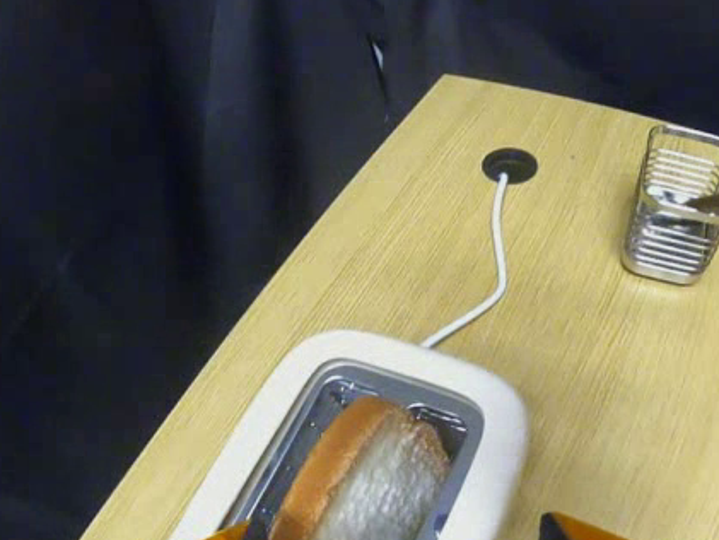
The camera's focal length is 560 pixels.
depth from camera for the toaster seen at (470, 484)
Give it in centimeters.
20.1 cm
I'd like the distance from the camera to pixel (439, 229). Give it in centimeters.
51.9 cm
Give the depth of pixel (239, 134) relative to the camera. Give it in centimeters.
86.4 cm
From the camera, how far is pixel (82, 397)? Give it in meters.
0.746 m
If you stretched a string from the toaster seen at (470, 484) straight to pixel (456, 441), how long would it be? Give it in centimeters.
2.4 cm
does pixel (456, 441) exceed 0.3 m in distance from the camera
no
